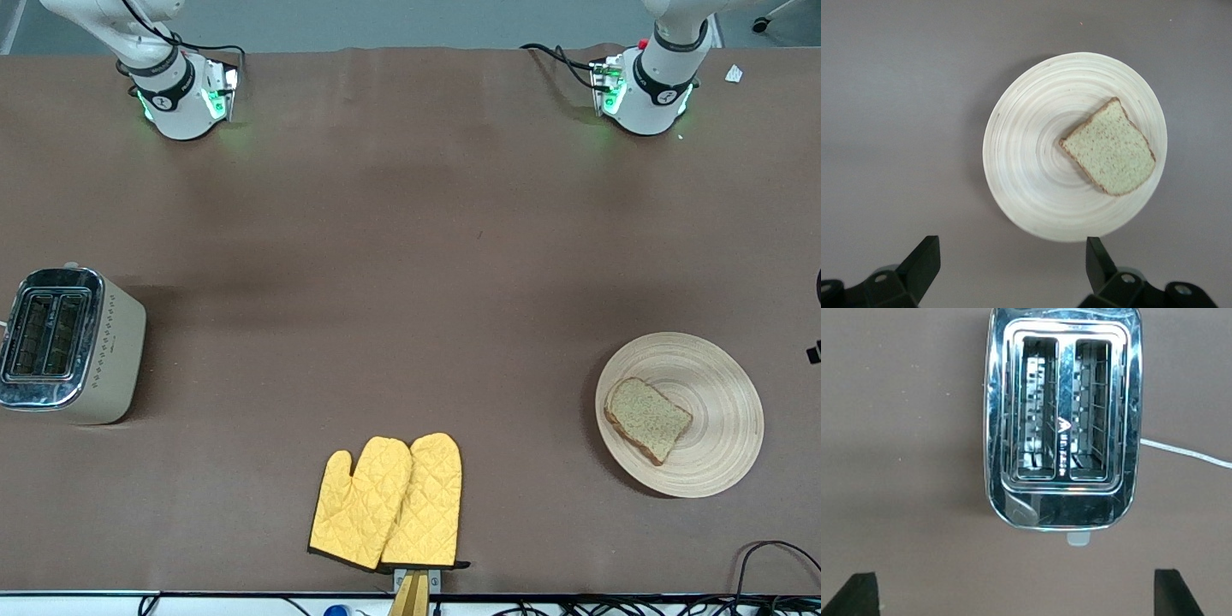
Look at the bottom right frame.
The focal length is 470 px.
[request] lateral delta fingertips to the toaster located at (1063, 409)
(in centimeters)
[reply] 2.9 centimeters to the right
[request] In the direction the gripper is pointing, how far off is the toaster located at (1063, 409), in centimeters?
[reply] 29.6 centimeters
